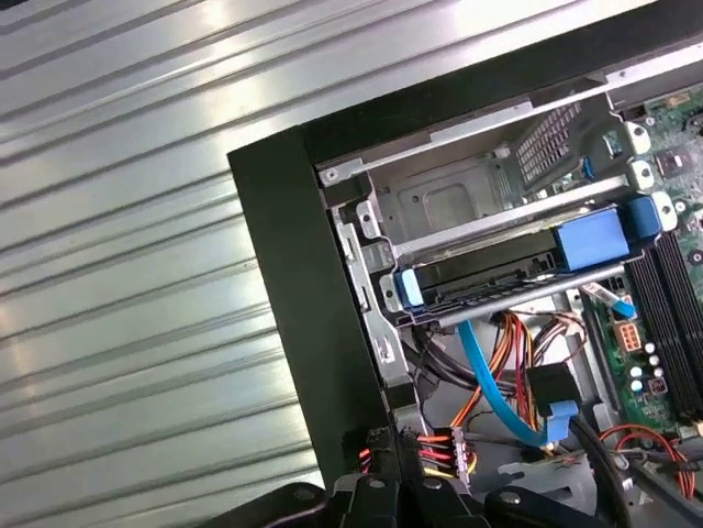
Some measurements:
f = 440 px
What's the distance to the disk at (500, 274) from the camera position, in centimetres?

19.7 cm.

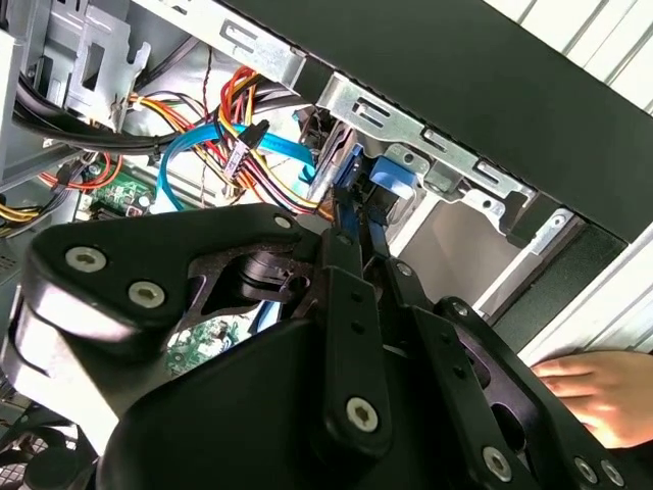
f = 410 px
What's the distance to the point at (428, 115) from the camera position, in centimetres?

12.8 cm.

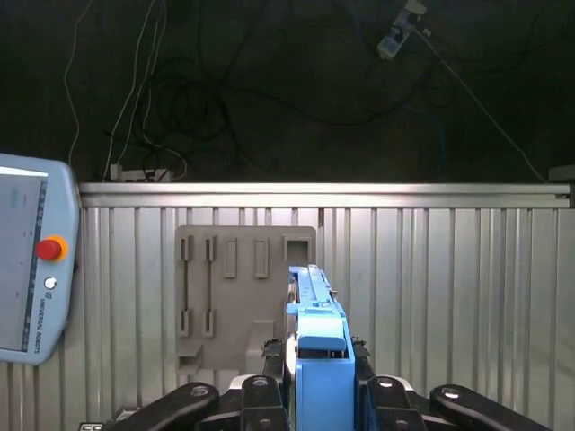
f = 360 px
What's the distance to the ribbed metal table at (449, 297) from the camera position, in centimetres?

54.0 cm.

